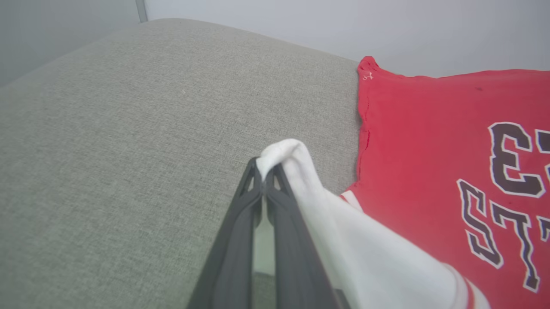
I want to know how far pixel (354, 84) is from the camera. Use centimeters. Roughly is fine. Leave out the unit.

29

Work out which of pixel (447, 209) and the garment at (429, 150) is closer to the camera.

pixel (447, 209)

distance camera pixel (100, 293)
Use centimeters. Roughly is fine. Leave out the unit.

11

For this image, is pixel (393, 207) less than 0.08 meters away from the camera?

no

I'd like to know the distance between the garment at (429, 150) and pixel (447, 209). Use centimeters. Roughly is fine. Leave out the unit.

7

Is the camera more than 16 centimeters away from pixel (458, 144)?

yes

